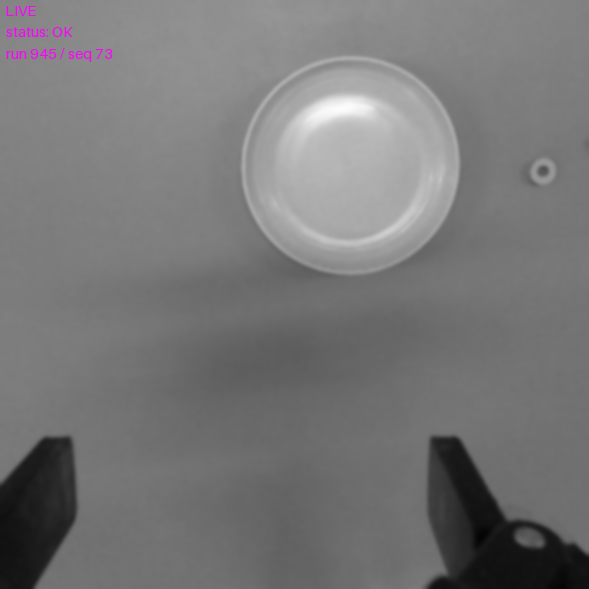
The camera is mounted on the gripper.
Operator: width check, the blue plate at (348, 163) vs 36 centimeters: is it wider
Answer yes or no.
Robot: no
